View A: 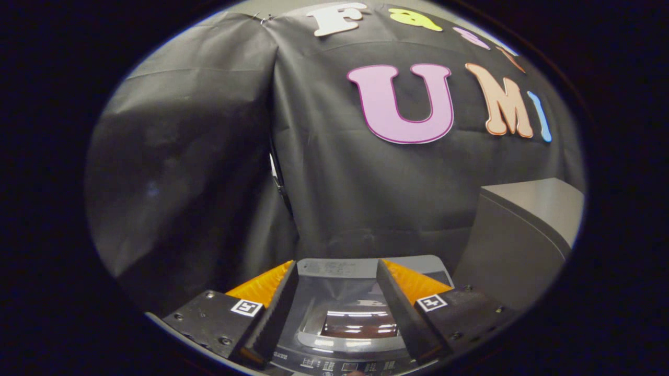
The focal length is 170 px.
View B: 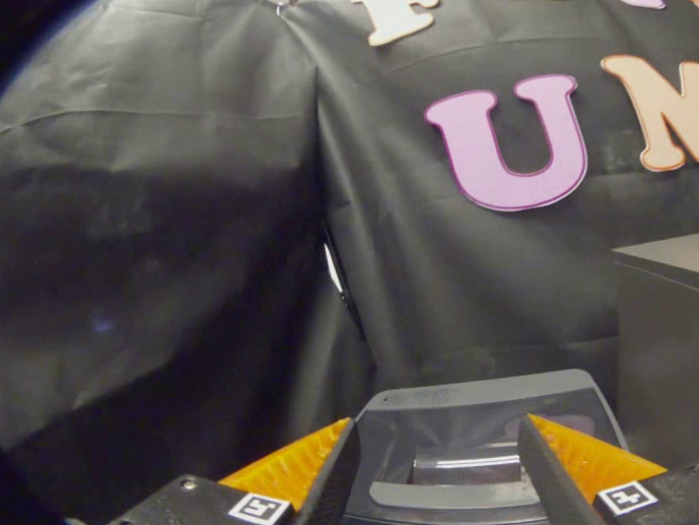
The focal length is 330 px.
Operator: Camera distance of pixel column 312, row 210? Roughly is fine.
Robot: 59 cm
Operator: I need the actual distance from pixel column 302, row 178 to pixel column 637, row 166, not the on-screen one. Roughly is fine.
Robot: 54 cm
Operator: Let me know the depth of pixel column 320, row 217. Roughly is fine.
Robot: 61 cm
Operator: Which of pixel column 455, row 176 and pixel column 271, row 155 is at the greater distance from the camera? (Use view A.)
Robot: pixel column 271, row 155
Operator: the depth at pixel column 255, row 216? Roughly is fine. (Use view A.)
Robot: 35 cm
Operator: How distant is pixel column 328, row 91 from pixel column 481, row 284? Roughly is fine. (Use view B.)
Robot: 47 cm
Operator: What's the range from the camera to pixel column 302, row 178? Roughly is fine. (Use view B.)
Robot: 56 cm
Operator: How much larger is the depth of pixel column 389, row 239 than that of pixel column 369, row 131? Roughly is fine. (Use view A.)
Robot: 5 cm
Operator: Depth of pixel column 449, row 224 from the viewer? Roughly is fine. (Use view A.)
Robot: 34 cm
